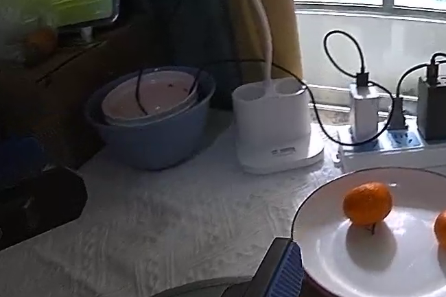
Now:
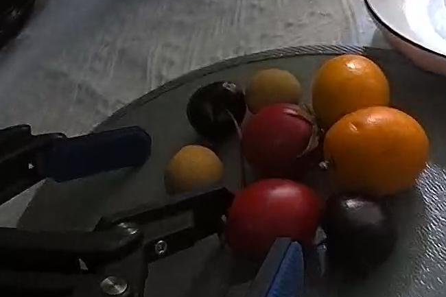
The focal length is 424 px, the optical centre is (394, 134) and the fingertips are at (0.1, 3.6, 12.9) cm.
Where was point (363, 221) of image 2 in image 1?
out of view
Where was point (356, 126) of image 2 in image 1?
out of view
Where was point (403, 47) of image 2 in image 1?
[318, 289]
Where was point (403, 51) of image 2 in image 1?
[318, 291]
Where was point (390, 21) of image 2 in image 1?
[310, 267]
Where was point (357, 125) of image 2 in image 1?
out of view
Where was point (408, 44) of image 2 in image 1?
[321, 289]
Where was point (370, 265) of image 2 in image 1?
out of view
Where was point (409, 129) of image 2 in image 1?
out of view
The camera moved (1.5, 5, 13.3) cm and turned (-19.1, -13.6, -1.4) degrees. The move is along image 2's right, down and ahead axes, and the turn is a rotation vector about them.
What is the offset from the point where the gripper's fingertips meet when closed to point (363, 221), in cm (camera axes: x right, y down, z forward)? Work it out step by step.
In image 1: out of view, so can't triangulate
Depth by eye ≈ 13.0 cm
Right of the camera = (x - centre x) * depth / focal length = (363 - 394) * 13.0 / 424 = -1.0 cm
Down from the camera = (y - centre y) * depth / focal length = (221 - 134) * 13.0 / 424 = 2.7 cm
Offset = (right, down, depth) - fingertips = (-1.0, 2.7, 13.0) - (0.1, 3.6, 12.9) = (-1.1, -0.9, 0.1) cm
Between the fingers? yes
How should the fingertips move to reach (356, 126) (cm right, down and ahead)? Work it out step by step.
In image 1: out of view, so can't triangulate
Depth by eye ≈ 14.3 cm
Right of the camera = (x - centre x) * depth / focal length = (356 - 394) * 14.3 / 424 = -1.3 cm
Down from the camera = (y - centre y) * depth / focal length = (126 - 134) * 14.3 / 424 = -0.3 cm
Offset = (right, down, depth) - fingertips = (-1.3, -0.3, 14.3) - (0.1, 3.6, 12.9) = (-1.4, -3.9, 1.4) cm
Between the fingers? no
